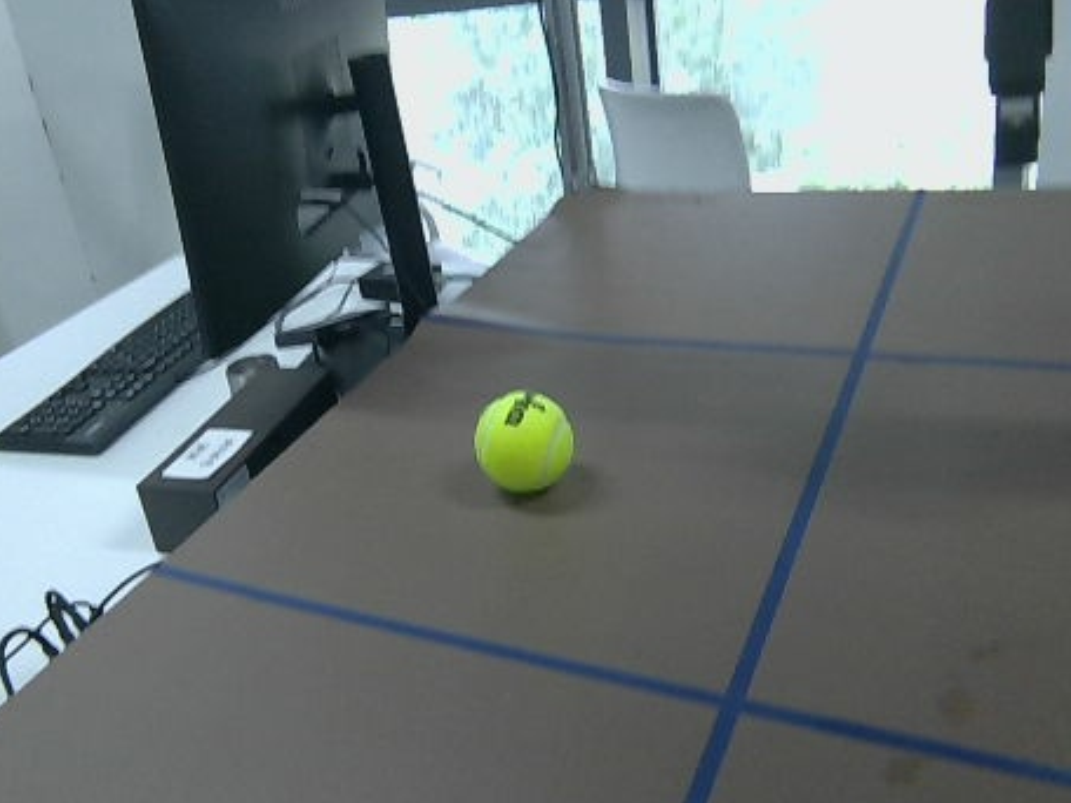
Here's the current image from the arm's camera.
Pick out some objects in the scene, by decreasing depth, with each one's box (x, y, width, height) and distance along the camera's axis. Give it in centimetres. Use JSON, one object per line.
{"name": "white chair", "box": [599, 80, 153, 113], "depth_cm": 199.3}
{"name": "black box", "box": [136, 362, 200, 190], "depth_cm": 102.7}
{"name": "yellow-green tennis ball", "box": [474, 390, 99, 103], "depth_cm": 72.8}

